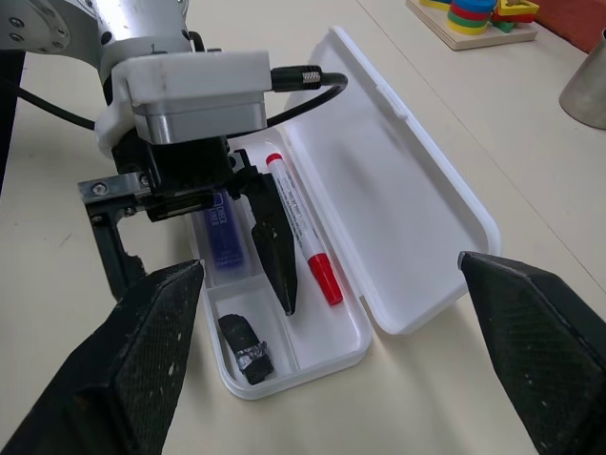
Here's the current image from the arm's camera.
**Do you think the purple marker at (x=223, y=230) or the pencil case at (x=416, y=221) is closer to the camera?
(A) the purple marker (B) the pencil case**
(B) the pencil case

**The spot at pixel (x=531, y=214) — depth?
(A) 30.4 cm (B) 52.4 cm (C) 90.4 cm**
(A) 30.4 cm

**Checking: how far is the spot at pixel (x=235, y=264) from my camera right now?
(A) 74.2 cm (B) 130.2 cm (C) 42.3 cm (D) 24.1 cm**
(D) 24.1 cm

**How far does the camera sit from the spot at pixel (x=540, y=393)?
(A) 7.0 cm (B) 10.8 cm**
(A) 7.0 cm

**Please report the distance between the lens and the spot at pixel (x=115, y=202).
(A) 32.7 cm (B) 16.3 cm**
(B) 16.3 cm

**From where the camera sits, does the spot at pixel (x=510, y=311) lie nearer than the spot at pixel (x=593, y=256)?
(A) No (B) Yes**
(B) Yes

